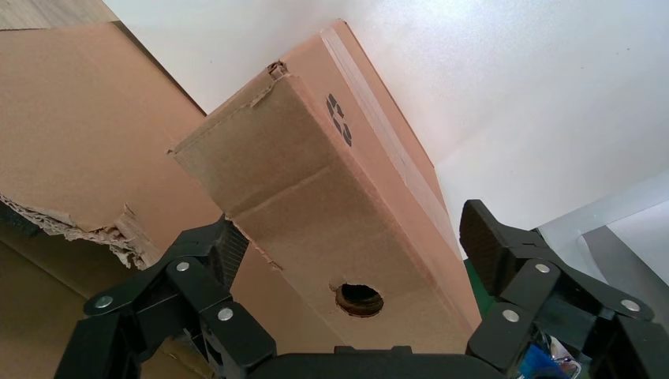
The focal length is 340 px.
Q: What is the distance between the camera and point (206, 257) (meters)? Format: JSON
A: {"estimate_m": 0.114}
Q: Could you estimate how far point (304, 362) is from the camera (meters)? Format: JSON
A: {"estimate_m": 0.070}
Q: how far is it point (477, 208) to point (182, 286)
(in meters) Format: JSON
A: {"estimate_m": 0.116}
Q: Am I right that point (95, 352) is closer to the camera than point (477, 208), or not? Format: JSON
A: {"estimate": true}
